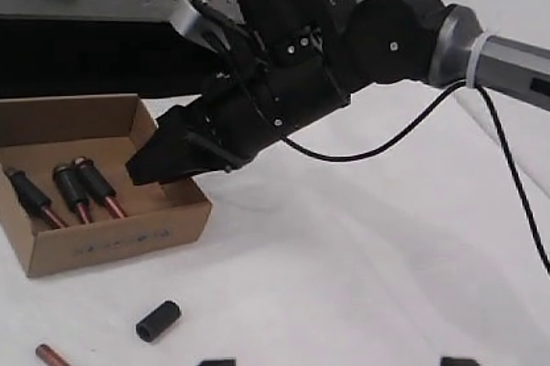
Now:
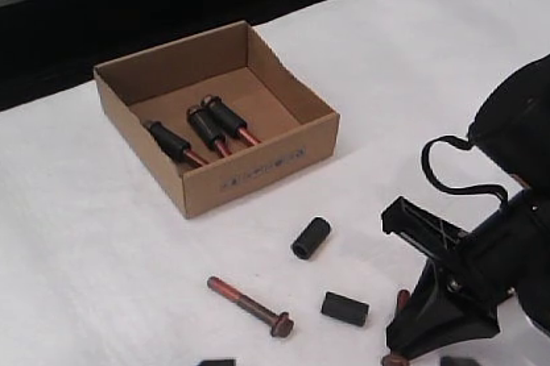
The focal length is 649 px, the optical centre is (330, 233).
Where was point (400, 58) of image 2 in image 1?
[279, 163]
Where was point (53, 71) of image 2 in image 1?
out of view
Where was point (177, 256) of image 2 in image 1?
[9, 315]
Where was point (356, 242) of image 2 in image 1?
[203, 333]
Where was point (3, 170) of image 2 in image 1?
out of view
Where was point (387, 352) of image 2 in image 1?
out of view
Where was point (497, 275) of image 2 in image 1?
moved
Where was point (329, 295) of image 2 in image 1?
out of view
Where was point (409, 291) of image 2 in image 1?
out of view
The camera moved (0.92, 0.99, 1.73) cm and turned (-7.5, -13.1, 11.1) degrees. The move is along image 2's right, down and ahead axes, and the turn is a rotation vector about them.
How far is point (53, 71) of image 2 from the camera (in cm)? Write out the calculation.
Same point in image 1: out of view, so can't triangulate
Estimated depth: about 63.0 cm
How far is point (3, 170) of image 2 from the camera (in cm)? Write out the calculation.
Same point in image 1: out of view, so can't triangulate
Estimated depth: about 54.1 cm
